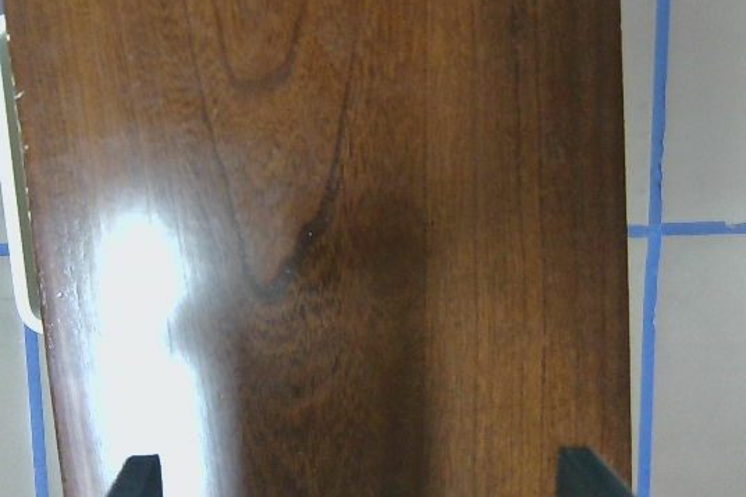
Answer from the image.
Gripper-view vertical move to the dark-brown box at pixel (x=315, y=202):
up
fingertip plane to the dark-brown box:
0.128 metres
